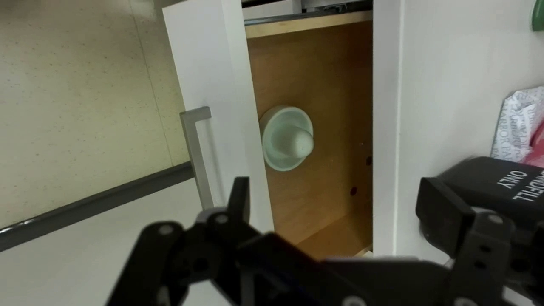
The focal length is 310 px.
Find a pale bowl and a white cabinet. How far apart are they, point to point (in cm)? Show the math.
Pale bowl: pixel (274, 140), depth: about 48.3 cm
White cabinet: pixel (438, 84), depth: about 44.0 cm
Difference in the image plane: about 24.4 cm
Depth difference = 48.3 - 44.0 = 4.3 cm
Distance = sqrt(difference in the image plane^2 + depth difference^2) = sqrt(24.4^2 + 4.3^2) = 24.8 cm
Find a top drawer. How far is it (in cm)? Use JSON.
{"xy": [238, 127], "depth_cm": 32.7}
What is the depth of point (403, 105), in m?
0.402
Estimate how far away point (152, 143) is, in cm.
107.0
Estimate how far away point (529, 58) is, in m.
0.606
